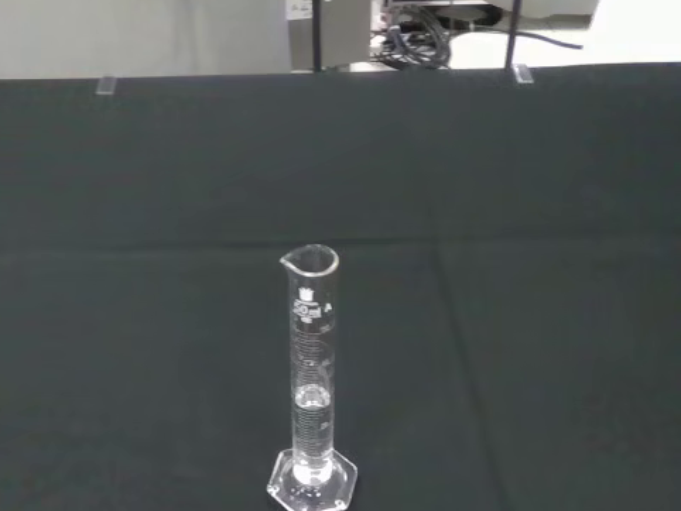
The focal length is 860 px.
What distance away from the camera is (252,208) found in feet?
2.736

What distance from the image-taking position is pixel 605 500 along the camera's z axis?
58.3 cm

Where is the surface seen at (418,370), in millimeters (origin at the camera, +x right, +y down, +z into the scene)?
(61, 90, 670)

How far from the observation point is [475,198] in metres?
0.853

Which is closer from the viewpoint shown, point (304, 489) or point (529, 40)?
point (304, 489)

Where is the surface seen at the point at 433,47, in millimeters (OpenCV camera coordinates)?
(267, -604, 2525)

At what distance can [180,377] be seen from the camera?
0.660 m

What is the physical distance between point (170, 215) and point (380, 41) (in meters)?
1.823

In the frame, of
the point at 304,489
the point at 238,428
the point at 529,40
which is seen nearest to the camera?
the point at 304,489

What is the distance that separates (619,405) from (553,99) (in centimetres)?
46.7

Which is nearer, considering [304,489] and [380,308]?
[304,489]

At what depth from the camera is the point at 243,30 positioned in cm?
210.7

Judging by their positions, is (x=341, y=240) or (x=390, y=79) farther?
(x=390, y=79)

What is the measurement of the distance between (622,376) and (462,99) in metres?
0.439

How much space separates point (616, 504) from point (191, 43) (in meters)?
1.716

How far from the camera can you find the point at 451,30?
8.632 feet

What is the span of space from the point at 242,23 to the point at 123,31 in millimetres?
290

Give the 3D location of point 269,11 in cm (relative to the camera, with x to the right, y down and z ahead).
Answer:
(-17.4, -59.3, 211.0)

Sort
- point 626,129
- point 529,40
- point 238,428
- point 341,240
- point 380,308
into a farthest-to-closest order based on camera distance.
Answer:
point 529,40 → point 626,129 → point 341,240 → point 380,308 → point 238,428

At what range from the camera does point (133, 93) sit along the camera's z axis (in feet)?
3.303

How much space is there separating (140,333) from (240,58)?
5.089 ft

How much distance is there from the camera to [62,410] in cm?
63.3

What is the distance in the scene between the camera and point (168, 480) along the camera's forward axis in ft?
1.922
